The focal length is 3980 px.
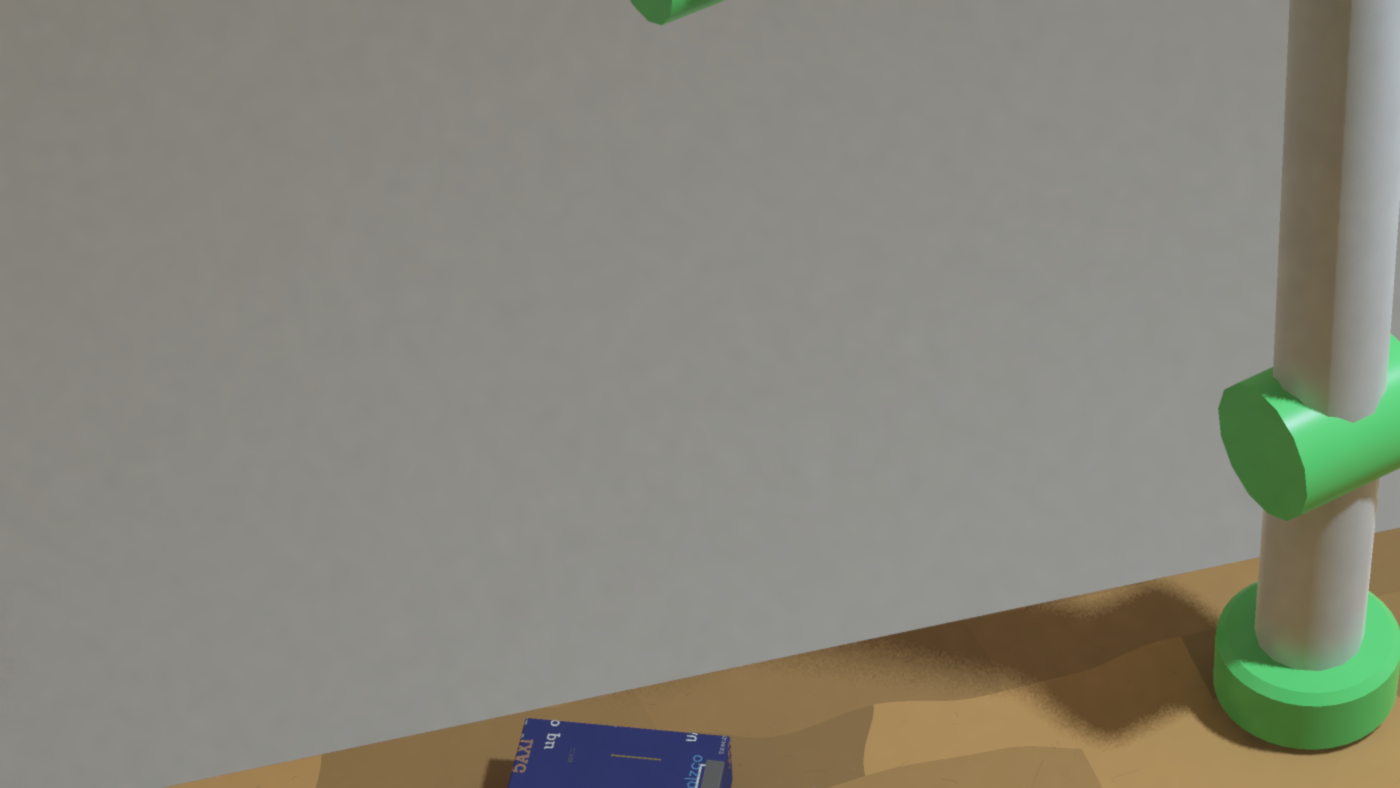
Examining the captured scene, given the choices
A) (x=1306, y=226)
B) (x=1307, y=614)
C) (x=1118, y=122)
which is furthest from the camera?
(x=1118, y=122)

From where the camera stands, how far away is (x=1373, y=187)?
59.00 inches

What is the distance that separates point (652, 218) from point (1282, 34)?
1.876 feet

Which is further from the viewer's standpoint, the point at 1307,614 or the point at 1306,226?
the point at 1307,614

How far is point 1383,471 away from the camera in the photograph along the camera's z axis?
1596 millimetres

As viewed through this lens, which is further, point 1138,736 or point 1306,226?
point 1138,736

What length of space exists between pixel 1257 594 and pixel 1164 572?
1.239m

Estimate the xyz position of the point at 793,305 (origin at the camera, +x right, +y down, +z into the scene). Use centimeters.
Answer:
(7.4, -7.0, 314.2)

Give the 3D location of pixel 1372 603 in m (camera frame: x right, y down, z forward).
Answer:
(0.287, 0.090, 1.700)

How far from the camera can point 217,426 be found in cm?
307.0

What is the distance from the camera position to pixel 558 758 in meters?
1.665

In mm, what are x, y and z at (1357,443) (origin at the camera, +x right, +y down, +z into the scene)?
(261, 20, 1577)

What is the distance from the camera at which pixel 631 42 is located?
11.142 ft

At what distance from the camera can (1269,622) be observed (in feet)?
5.473

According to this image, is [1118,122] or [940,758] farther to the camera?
[1118,122]

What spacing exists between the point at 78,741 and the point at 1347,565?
1409 millimetres

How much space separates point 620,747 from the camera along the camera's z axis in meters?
1.668

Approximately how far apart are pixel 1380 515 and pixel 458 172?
32.51 inches

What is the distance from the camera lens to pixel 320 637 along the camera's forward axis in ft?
9.519

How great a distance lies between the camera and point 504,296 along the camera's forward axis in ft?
10.385

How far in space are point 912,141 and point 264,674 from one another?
0.758 metres

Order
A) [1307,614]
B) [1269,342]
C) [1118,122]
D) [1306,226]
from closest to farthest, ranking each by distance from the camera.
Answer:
[1306,226]
[1307,614]
[1269,342]
[1118,122]

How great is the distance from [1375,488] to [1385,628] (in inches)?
3.78
